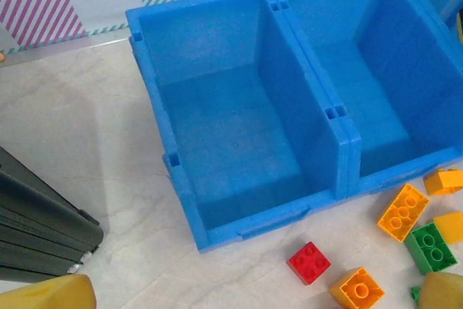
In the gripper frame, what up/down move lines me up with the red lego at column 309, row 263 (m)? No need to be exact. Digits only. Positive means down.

0.16

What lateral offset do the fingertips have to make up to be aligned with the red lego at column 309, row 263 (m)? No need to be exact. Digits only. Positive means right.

0.06

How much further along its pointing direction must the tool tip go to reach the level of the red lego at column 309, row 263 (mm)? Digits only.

187

